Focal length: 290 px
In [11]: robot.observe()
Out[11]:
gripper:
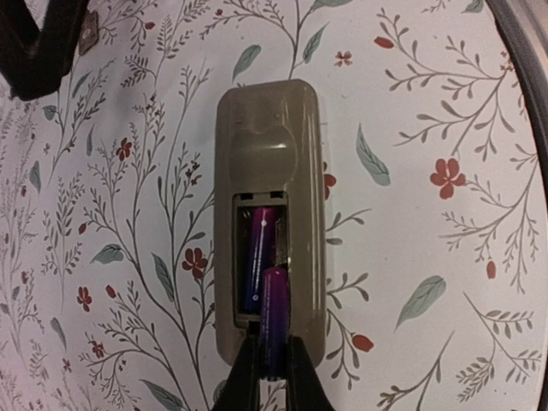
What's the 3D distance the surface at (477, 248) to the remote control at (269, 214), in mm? My estimate is 97 millimeters.
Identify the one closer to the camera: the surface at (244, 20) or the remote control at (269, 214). The remote control at (269, 214) is closest.
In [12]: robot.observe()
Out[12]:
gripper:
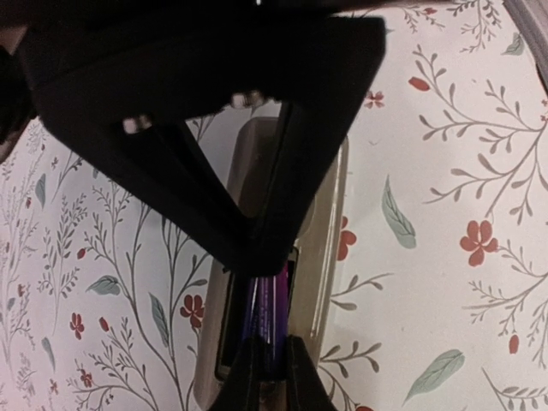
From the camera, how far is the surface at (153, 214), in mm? Somewhere near 150 millimeters.
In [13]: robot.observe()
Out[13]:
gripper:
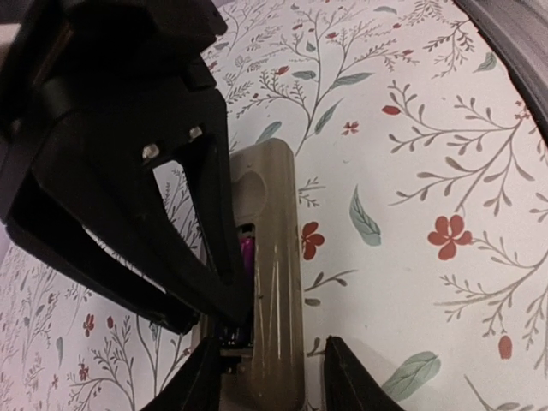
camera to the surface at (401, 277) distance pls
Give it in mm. Around 102 millimeters.
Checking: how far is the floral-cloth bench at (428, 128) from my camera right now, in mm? Depth: 130 millimeters.
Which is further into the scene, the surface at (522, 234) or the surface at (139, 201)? It's the surface at (522, 234).
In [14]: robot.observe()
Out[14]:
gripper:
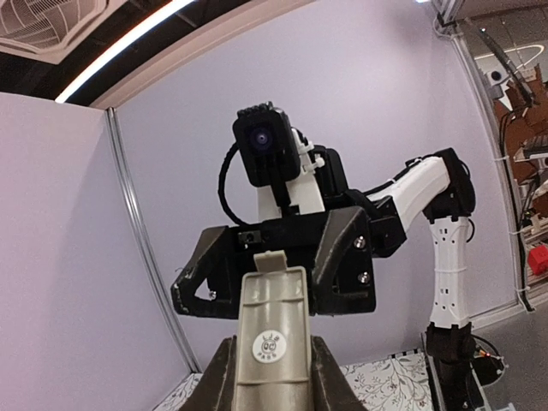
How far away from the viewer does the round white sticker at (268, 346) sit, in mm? 76 millimeters, roughly.
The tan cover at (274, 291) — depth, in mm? I'd say 93 millimeters.
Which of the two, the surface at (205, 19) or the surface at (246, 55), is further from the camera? The surface at (205, 19) sits farther back.
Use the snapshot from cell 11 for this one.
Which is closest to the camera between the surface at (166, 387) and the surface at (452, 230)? It's the surface at (452, 230).
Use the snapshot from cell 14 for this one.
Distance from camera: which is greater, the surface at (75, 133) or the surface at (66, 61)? The surface at (66, 61) is the farther one.
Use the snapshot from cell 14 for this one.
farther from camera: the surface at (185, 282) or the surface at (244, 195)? That would be the surface at (244, 195).
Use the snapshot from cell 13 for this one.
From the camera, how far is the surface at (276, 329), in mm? Around 95 millimeters.
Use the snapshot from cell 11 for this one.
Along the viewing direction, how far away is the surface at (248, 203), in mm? I'd say 120 millimeters.
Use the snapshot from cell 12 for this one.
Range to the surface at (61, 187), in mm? 184 millimeters or so.
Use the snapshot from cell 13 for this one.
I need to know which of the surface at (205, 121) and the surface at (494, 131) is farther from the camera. It would be the surface at (494, 131).
